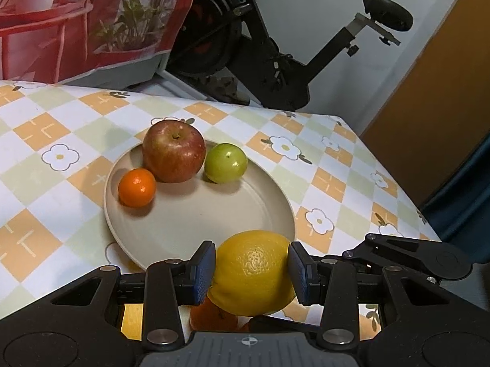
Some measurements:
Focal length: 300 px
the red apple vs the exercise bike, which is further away the exercise bike
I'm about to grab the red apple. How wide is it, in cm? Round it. 6 centimeters
